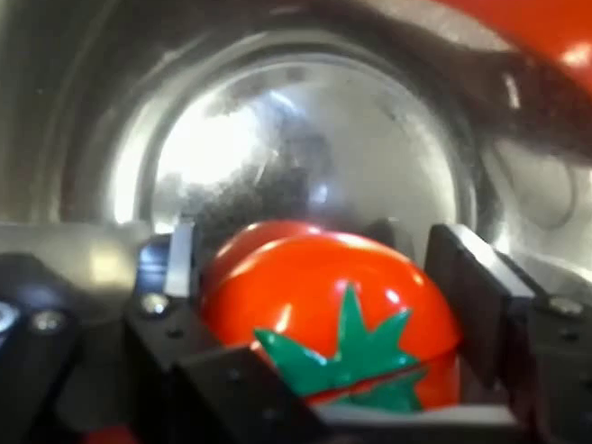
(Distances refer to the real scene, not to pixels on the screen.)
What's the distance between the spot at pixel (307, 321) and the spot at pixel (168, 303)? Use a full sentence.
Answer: A string stretched from the spot at pixel (307, 321) to the spot at pixel (168, 303) would measure 1.2 inches.
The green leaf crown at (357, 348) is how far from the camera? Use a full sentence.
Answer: The estimated depth of the green leaf crown at (357, 348) from the camera is 5.5 inches.
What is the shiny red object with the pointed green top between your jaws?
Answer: It looks like a toy tomato.
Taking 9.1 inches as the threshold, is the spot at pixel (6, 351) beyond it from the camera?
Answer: no
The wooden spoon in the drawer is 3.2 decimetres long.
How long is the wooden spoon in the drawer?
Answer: 3.2 decimetres
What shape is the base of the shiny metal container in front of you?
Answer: The base of the metal container is round.
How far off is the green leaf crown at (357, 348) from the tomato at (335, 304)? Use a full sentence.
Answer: The distance from the tomato at (335, 304) to the green leaf crown at (357, 348) is 0.4 inches.
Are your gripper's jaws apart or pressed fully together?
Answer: Apart
